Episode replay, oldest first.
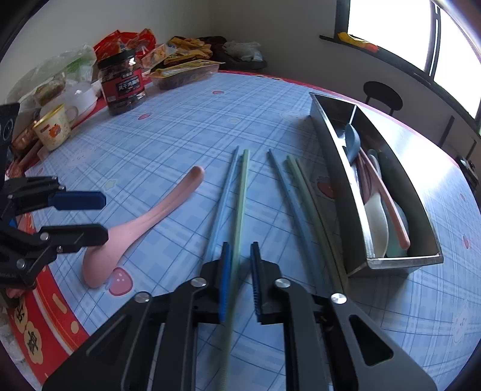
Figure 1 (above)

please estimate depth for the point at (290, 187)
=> 17.0 cm
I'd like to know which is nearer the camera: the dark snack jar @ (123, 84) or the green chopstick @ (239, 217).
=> the green chopstick
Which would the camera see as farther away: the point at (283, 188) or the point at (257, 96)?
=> the point at (257, 96)
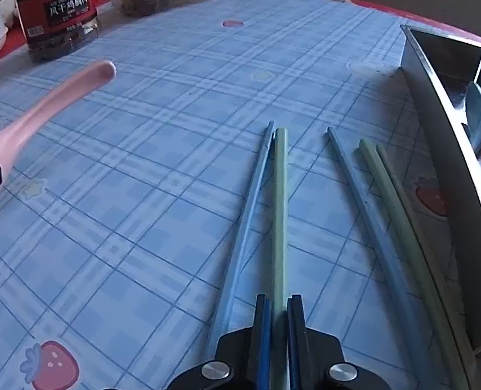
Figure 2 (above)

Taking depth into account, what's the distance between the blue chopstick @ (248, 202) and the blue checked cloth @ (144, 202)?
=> 5.6 cm
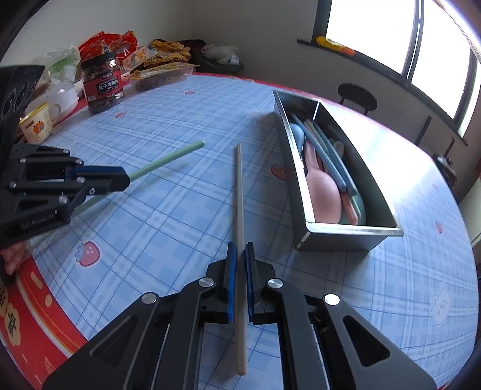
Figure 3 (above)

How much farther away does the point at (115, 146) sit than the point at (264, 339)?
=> 11.8 cm
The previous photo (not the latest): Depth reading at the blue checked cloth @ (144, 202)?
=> 17.9 cm
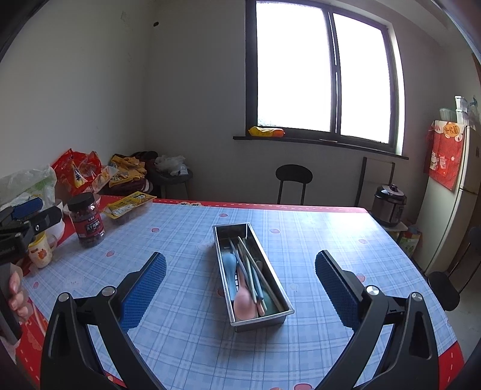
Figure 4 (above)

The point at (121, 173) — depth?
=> 94.0 cm
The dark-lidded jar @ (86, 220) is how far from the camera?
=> 38.1 cm
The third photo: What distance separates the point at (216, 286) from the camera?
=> 7.8 cm
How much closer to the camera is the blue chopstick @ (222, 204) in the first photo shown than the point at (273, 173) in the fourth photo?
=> 119.7 cm
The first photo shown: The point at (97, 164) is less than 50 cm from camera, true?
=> yes
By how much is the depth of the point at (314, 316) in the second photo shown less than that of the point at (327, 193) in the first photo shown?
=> 3.9 cm
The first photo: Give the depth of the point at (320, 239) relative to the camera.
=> 13.4 cm
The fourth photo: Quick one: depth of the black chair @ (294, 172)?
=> 115.8 cm
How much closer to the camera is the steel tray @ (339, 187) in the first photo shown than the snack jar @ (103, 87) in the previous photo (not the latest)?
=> 11.7 cm
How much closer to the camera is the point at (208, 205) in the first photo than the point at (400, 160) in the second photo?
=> 3.3 cm
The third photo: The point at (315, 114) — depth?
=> 30.7 cm
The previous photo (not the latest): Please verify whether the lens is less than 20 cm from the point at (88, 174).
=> yes
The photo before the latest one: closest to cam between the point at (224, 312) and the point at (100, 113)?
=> the point at (224, 312)
